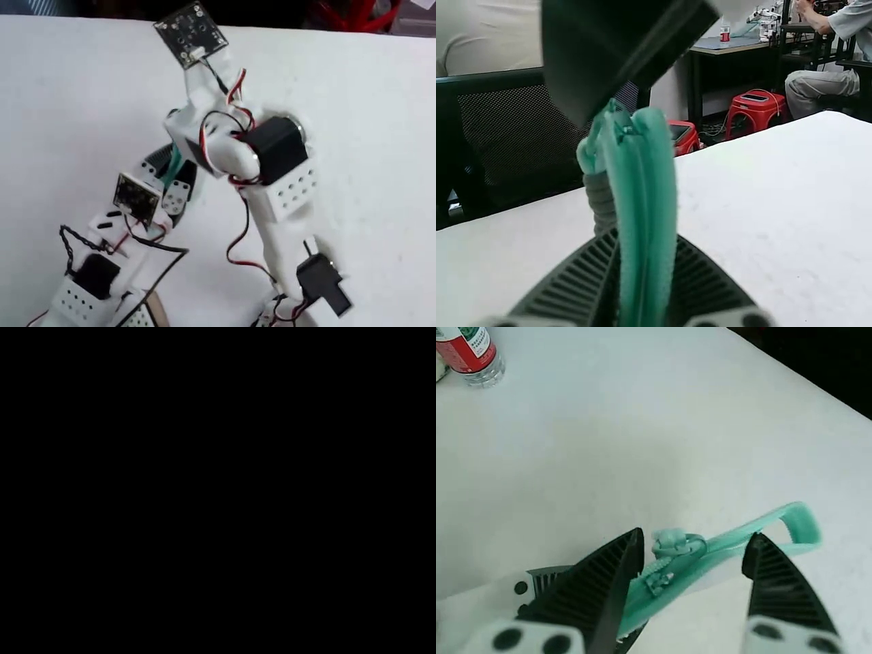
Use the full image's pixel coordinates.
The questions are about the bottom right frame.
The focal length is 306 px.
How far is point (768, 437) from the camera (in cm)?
40.0
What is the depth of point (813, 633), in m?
0.077
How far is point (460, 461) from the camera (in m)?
0.374
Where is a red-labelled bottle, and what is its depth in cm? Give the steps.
Pixel: (466, 350)
Edges: (441, 357), (500, 357)
Apparent size = 500 - 441 = 59 px
Physical size ~ 7.1 cm
Distance from the camera = focal length * physical size / apparent size = 306 * 7.1 / 59 = 36.8 cm
